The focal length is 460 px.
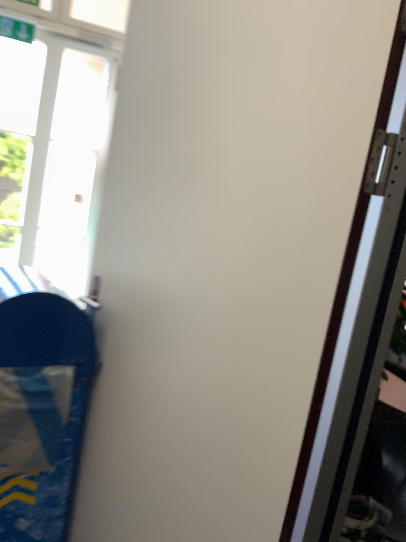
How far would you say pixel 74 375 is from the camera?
4.74 feet

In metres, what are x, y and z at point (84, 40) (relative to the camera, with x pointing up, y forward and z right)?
(1.94, 3.89, -1.01)

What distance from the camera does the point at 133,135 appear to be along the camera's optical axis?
4.61 ft

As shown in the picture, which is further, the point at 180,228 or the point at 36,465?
the point at 36,465

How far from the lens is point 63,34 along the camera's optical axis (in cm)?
382

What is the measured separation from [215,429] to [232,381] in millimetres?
135

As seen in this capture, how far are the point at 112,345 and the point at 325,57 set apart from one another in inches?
39.4

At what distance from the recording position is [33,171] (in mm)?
3959

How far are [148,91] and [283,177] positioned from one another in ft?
1.97

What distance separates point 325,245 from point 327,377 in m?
0.28

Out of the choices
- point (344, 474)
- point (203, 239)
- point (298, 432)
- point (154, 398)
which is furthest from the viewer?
point (154, 398)

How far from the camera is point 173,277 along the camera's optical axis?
1.23m

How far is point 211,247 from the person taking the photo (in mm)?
1133

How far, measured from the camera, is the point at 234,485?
104 cm

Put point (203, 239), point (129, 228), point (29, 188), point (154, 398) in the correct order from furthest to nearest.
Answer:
point (29, 188)
point (129, 228)
point (154, 398)
point (203, 239)

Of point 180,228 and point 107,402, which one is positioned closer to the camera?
point 180,228

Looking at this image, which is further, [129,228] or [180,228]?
[129,228]

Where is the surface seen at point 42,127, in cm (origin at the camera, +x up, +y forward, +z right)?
(122, 394, -139)

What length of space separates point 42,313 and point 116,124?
2.10 feet

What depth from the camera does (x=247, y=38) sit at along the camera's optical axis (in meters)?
1.08

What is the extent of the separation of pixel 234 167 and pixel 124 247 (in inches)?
19.0

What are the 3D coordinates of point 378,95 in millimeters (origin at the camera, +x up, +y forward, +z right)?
(318, 836, 319)

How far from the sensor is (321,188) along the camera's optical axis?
912 millimetres
